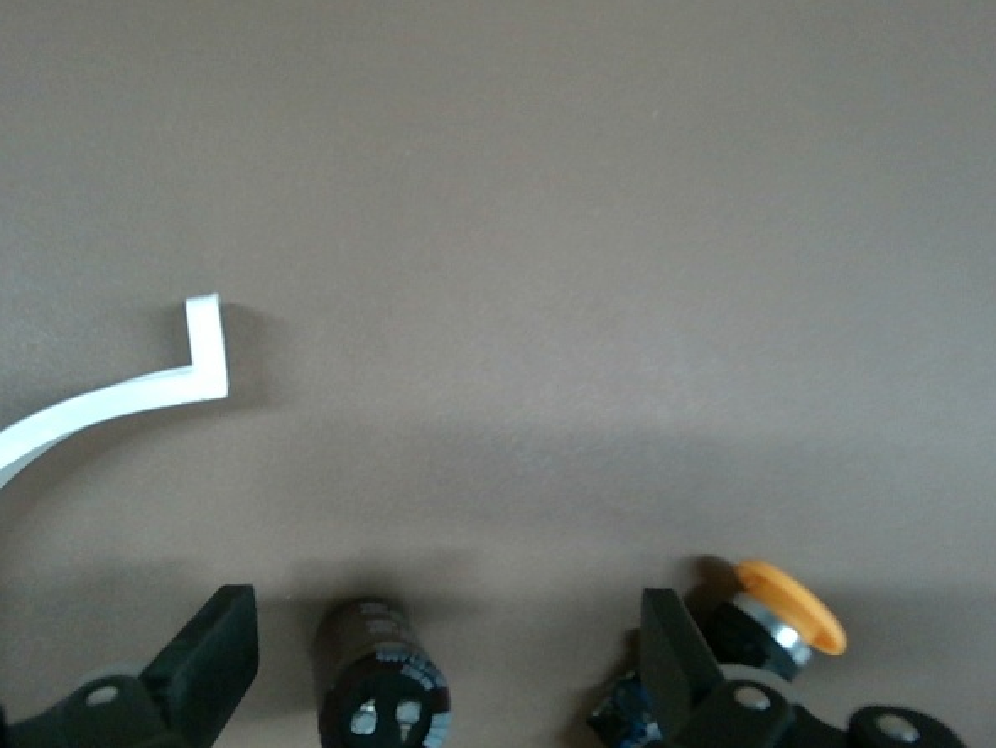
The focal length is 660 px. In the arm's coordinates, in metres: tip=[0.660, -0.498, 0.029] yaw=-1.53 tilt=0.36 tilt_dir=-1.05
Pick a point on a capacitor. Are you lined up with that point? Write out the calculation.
Capacitor: at (385, 706)
Spot straight below the gripper: (424, 598)
Offset right in the picture ≈ -0.018 m
Offset up in the picture ≈ -0.011 m
Picture right, in the arm's axes = (cos(yaw), sin(yaw)) = (cos(-1.53), sin(-1.53)) = (0.041, -0.999)
Picture up, in the arm's axes = (-sin(yaw), cos(yaw)) = (0.999, 0.041)
Move = offset right × picture right + offset up × picture up = -0.018 × (0.041, -0.999) + (-0.011) × (0.999, 0.041) = (-0.012, 0.018) m
Target = tip + move = (0.660, -0.498) + (-0.012, 0.018) = (0.648, -0.480) m
Distance to move = √((-0.012)² + 0.018²) = 0.022 m
Lined up (within 0.02 m)? 0.022 ≥ 0.02, so no
